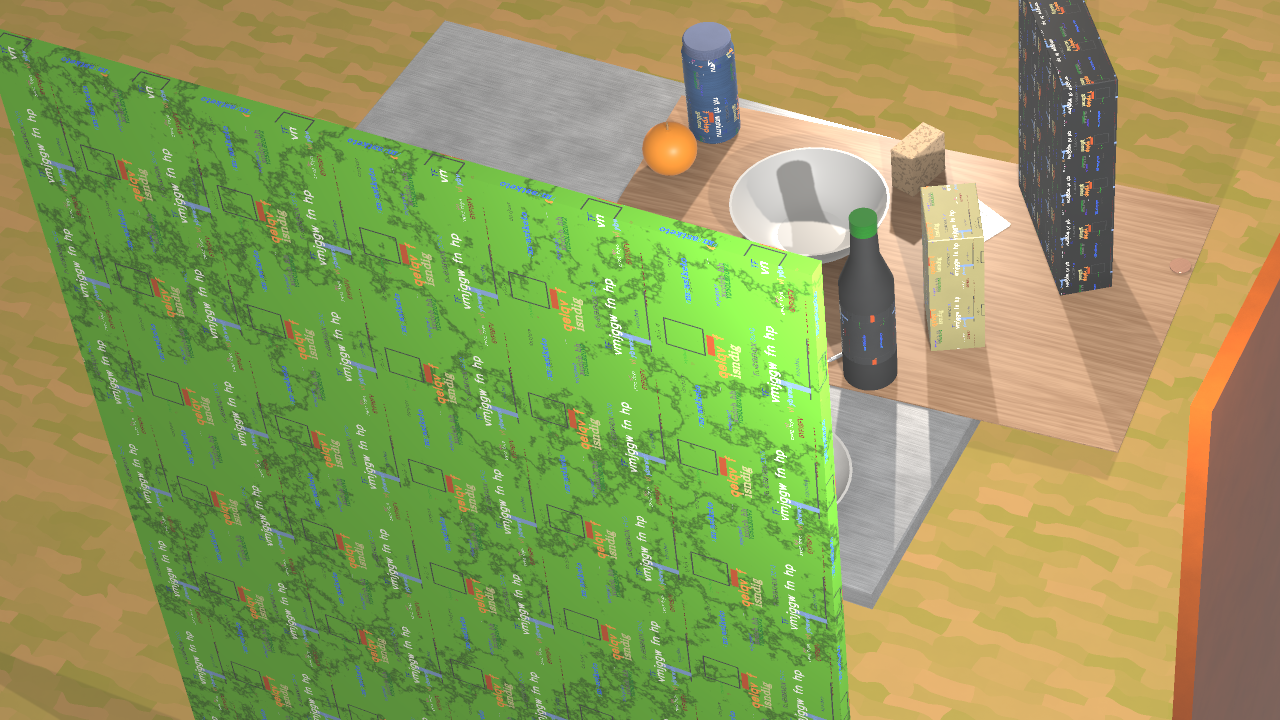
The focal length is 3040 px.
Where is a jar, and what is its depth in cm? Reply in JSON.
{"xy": [710, 82], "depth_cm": 356.3}
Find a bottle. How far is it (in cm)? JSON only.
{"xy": [867, 308], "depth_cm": 323.9}
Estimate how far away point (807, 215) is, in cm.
353.0
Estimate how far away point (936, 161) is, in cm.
354.6
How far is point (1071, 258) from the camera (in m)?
3.367
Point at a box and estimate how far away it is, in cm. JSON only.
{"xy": [953, 266], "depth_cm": 327.1}
